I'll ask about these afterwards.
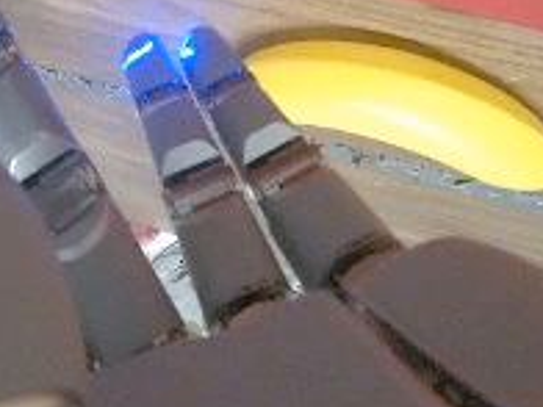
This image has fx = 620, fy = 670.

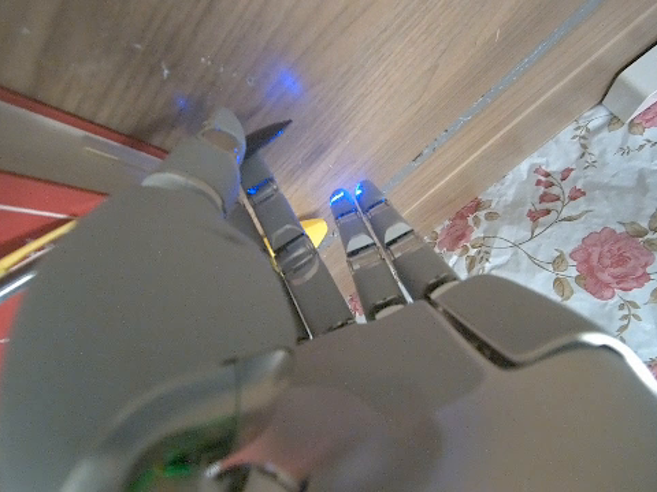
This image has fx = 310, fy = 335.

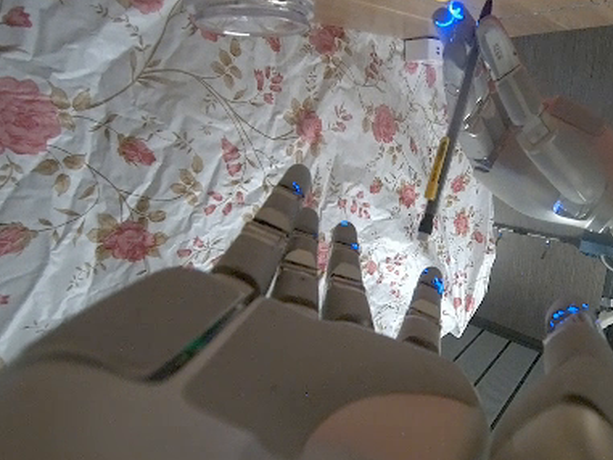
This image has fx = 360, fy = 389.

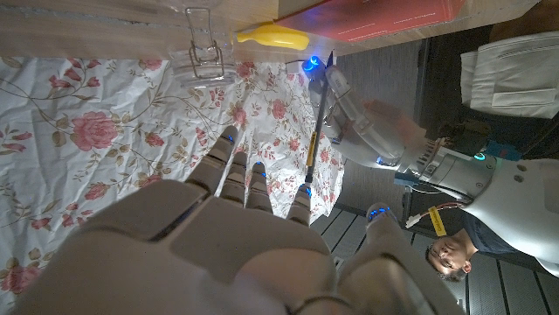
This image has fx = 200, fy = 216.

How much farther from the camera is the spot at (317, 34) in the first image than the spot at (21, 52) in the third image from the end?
7.0 inches

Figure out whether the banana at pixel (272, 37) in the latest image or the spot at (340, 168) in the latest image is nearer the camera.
the banana at pixel (272, 37) in the latest image

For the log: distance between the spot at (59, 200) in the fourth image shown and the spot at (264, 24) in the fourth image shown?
~21.1 inches

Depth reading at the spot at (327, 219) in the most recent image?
~91.6 inches

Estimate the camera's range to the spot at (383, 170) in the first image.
~15.1 inches

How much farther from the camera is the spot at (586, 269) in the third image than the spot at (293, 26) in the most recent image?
55.9 inches

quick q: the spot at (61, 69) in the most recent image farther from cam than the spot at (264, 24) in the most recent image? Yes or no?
yes

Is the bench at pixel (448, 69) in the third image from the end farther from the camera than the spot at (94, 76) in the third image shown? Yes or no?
no

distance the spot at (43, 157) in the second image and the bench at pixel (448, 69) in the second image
~8.9 inches

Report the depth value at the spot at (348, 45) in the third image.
~28.7 inches

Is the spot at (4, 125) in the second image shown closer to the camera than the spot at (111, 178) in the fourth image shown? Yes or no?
yes

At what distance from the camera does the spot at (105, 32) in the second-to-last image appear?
~20.7 inches

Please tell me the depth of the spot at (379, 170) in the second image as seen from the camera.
~10.8 inches

